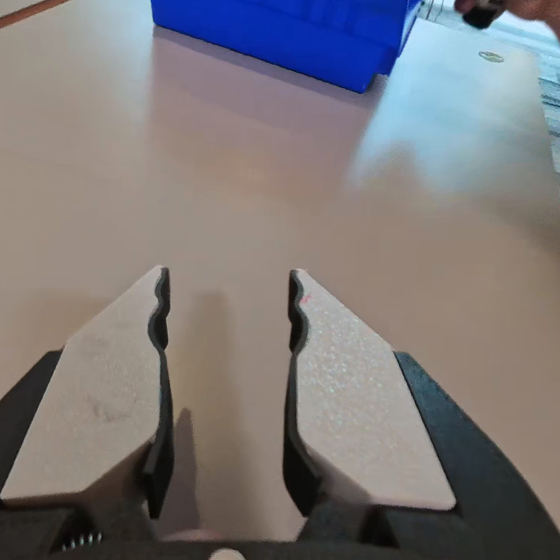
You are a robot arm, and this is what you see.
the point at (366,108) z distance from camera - 43.9 cm
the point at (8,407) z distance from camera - 6.9 cm
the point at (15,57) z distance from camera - 35.9 cm
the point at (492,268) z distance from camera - 31.3 cm
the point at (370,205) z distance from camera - 33.0 cm
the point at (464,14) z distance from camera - 44.4 cm
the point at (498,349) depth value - 26.3 cm
